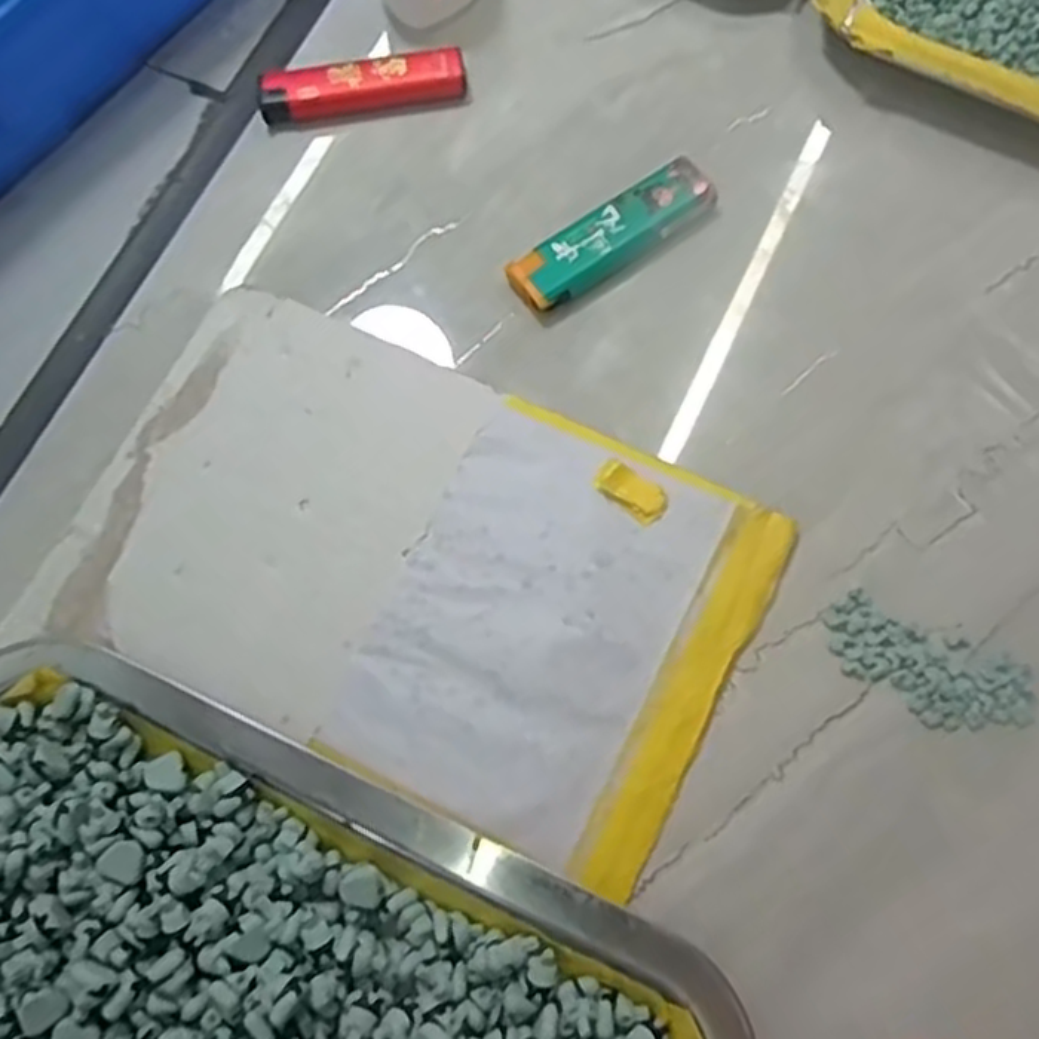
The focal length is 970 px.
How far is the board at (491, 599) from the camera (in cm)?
31.4
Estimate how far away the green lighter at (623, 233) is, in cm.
34.9
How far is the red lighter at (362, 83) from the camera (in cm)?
37.2
